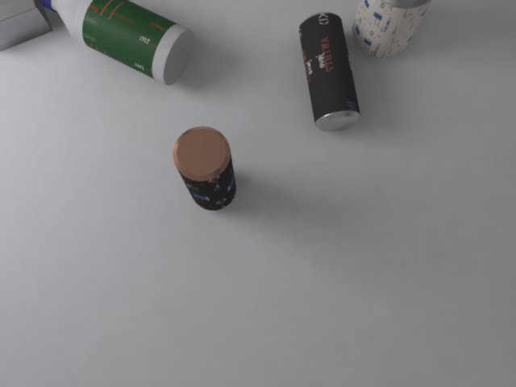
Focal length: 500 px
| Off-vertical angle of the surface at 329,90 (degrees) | 70 |
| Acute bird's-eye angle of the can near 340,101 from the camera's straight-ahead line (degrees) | 8 |
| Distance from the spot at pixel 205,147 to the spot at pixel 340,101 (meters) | 0.181 |
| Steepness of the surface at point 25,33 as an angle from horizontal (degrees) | 90 |
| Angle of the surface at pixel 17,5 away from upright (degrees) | 90 |
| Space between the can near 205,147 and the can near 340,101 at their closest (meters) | 0.111 |
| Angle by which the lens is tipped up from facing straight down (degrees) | 14 |
